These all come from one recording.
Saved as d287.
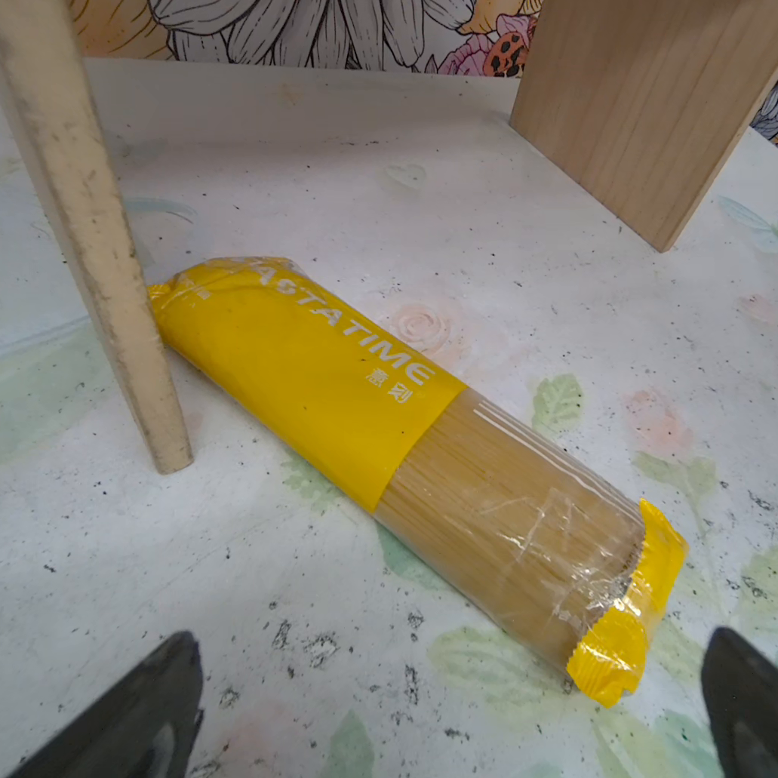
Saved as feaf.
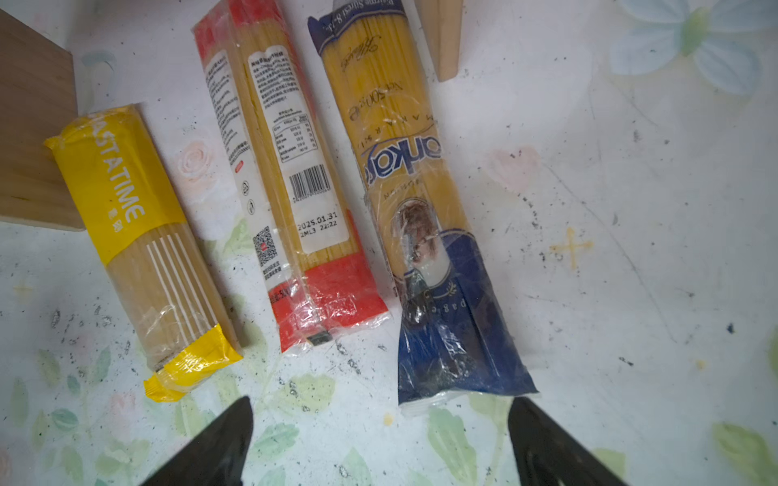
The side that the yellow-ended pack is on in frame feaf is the left.
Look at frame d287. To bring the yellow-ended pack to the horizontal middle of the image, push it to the left.
